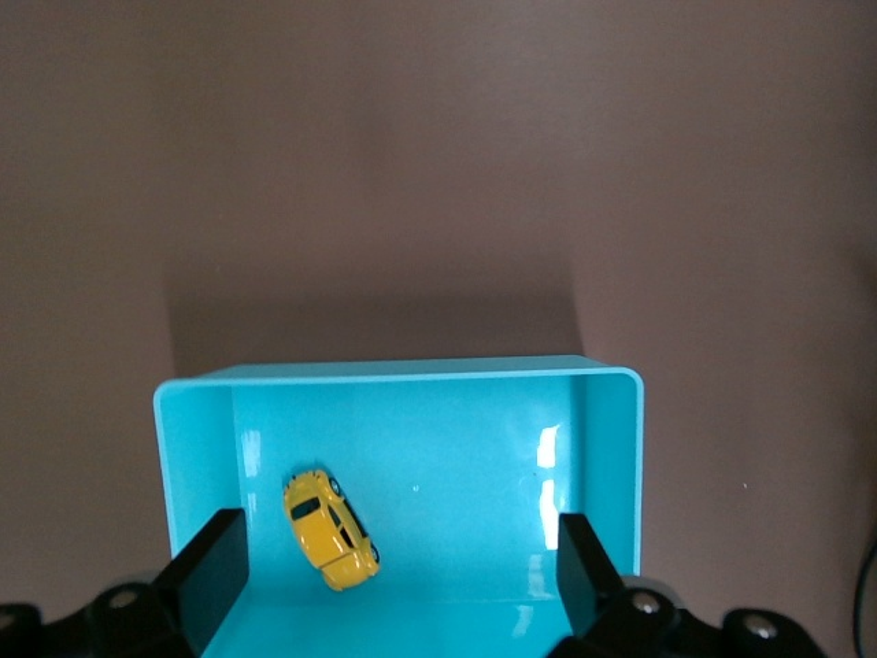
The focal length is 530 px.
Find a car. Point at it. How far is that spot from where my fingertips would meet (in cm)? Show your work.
Where the fingertips would meet: at (406, 524), depth ~ 16.4 cm
Car: at (336, 544), depth ~ 42.8 cm
Ahead = object depth - fingertip depth = 42.8 - 16.4 = 26.4 cm
Right of the fingertips ~ -7.5 cm
Down from the fingertips ~ 11.3 cm
Straight-line distance = sqrt(ahead**2 + right**2 + down**2) = sqrt(26.4**2 + (-7.5)**2 + 11.3**2) = 29.7 cm
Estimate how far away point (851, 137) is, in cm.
41.9
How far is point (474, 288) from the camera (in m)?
0.436
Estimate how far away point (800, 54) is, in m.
0.411
